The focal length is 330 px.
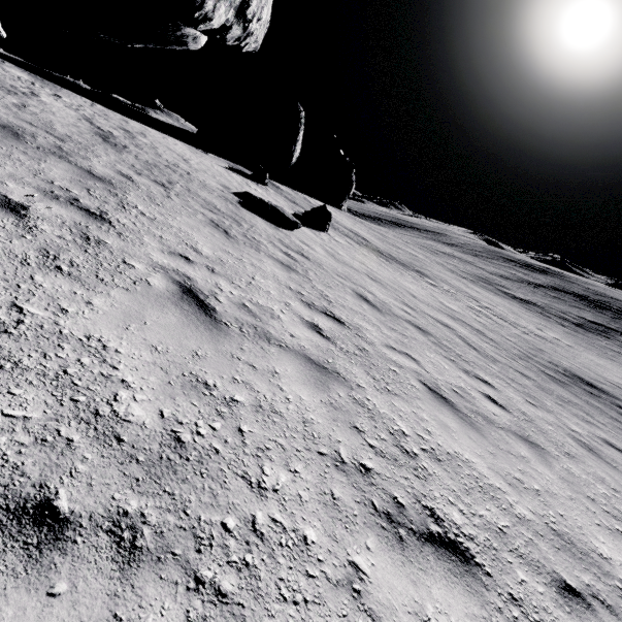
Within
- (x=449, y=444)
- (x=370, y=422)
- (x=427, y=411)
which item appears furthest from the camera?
(x=427, y=411)

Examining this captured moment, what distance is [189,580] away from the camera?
1597mm

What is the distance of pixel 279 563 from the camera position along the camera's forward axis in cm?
188

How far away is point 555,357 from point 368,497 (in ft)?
60.8

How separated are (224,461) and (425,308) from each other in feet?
38.4

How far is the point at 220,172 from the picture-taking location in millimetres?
16784

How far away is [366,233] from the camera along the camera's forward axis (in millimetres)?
31295

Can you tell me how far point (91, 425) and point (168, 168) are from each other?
10999 mm

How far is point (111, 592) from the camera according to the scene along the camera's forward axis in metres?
1.42

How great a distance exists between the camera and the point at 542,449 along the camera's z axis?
565cm

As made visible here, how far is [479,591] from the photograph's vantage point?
7.91 feet

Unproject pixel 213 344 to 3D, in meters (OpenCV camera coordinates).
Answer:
(-1.04, 0.35, 3.49)

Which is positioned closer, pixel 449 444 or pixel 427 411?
pixel 449 444

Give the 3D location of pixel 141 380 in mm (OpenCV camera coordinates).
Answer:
(-1324, 542, 2565)

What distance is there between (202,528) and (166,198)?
748cm

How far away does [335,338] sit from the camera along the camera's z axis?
540 cm

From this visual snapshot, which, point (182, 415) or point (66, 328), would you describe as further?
point (66, 328)

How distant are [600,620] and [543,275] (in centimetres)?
6300

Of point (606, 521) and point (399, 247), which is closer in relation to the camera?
point (606, 521)

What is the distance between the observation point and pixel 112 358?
103 inches

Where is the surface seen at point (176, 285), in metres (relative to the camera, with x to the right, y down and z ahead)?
(-1.72, -0.33, 4.23)

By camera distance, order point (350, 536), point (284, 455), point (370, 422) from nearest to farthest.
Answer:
1. point (350, 536)
2. point (284, 455)
3. point (370, 422)

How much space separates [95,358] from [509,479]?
15.9ft
